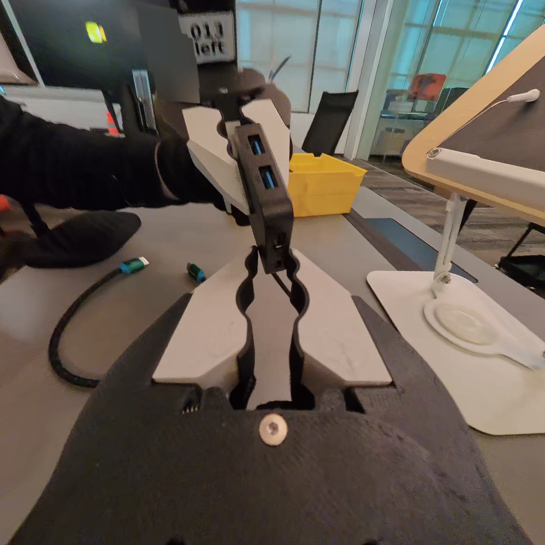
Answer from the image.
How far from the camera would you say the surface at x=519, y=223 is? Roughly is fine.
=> Around 2460 mm.
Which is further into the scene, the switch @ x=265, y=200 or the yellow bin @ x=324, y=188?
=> The yellow bin sits farther back.
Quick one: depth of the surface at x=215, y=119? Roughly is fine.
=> 153 mm, roughly.
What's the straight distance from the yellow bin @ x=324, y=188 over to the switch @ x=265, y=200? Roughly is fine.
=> Around 453 mm.
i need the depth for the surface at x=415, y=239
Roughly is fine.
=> Close to 477 mm.
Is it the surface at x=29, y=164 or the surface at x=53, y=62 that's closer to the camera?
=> Pretty sure it's the surface at x=29, y=164.
